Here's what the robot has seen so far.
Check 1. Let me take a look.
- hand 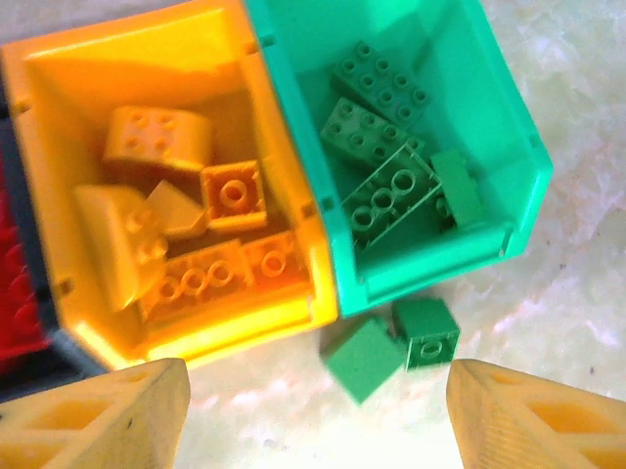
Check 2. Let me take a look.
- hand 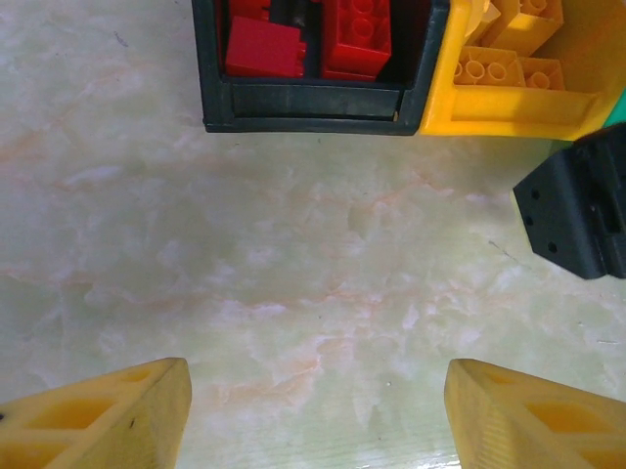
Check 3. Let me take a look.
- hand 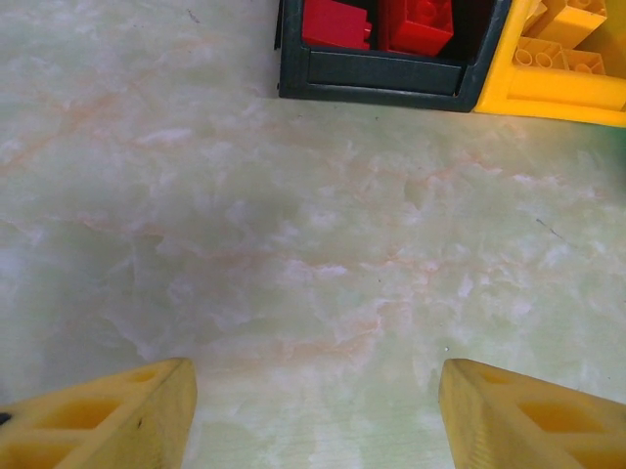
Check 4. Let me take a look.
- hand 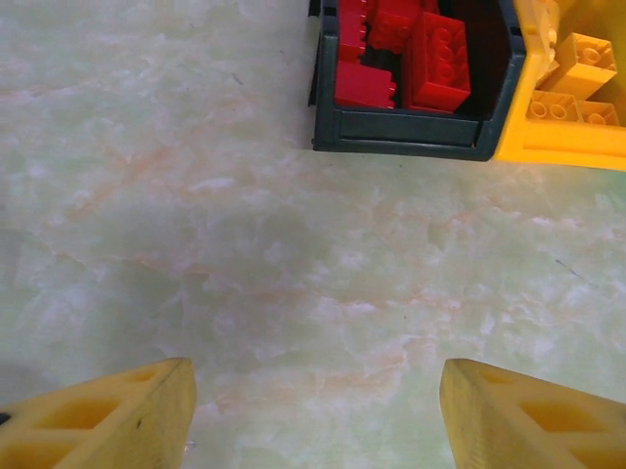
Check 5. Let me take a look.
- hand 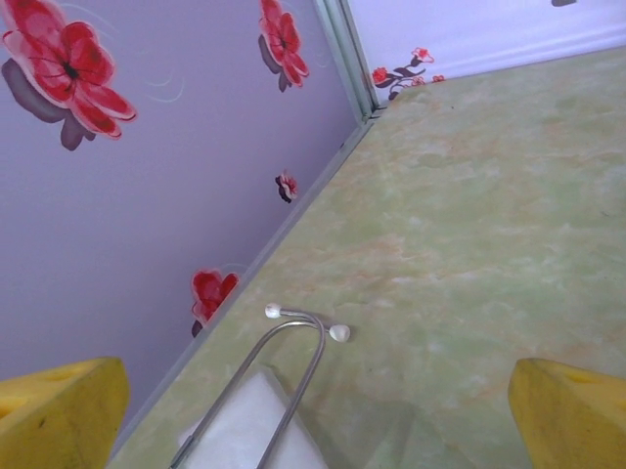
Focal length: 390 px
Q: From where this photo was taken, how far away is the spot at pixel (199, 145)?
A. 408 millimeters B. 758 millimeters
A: A.
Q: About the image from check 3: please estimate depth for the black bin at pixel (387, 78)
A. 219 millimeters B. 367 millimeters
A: A.
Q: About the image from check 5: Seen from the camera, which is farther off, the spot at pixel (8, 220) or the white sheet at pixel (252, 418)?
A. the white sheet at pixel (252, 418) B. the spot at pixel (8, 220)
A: B.
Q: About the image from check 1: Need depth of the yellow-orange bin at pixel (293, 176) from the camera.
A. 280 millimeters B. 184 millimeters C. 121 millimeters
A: B.
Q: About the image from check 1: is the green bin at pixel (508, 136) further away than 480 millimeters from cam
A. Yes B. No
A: B.
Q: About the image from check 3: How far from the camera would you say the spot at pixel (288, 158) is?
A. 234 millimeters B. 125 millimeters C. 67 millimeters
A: A.
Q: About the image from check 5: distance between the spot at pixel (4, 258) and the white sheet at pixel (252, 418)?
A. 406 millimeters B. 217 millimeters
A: B.
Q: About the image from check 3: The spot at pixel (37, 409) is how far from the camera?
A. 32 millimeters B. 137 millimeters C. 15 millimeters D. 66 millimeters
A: D.
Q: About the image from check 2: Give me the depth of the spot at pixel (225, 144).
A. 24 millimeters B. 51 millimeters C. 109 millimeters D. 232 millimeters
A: D.
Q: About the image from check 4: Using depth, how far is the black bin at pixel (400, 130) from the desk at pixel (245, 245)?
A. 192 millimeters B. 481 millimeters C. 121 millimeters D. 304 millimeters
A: C.
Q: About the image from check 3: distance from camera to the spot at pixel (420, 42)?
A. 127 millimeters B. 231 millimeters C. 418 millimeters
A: B.
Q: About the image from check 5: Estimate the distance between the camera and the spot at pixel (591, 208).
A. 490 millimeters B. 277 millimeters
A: B.
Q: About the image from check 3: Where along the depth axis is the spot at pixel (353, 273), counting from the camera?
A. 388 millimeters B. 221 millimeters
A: B.
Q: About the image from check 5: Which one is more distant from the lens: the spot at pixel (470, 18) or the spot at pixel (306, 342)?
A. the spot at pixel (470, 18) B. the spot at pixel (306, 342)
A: A.
